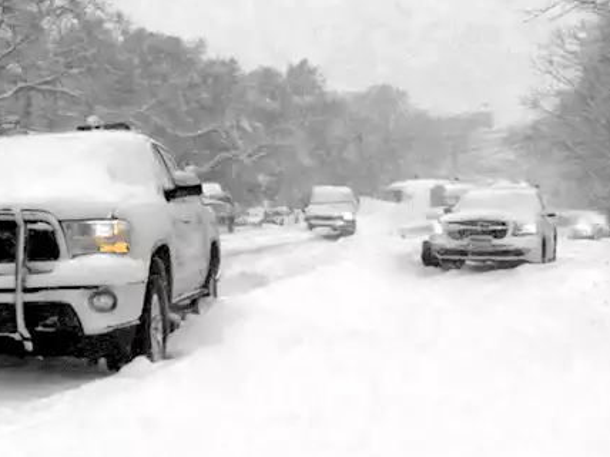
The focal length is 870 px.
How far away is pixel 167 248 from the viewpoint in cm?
698

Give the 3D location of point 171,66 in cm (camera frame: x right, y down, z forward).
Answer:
(-831, -1011, 5437)

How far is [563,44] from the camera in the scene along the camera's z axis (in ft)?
150

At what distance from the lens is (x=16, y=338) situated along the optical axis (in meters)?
5.57

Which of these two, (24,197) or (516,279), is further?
(516,279)

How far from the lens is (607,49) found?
37594 mm

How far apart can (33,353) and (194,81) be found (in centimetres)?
5083

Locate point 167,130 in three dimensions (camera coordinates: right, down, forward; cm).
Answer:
(-807, -576, 5101)

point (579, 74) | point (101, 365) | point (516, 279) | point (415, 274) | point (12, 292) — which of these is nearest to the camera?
point (12, 292)

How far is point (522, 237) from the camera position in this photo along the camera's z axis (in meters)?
14.7

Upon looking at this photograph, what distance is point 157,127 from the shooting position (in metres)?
52.4

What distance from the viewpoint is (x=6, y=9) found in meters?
28.2

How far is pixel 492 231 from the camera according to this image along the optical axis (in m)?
14.9

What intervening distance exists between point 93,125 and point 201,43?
169 feet

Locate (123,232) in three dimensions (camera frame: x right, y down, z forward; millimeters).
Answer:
(-1256, 30, 5980)

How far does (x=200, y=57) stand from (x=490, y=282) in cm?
4817

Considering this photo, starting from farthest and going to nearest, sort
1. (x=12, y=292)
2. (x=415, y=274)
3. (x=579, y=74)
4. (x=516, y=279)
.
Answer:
(x=579, y=74)
(x=415, y=274)
(x=516, y=279)
(x=12, y=292)

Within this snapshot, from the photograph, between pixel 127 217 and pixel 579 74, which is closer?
pixel 127 217

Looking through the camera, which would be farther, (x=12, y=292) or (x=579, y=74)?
(x=579, y=74)

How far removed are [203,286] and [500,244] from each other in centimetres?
738

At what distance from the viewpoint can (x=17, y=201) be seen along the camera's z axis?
19.2 ft

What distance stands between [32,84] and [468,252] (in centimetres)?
2024

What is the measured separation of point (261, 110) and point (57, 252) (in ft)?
223
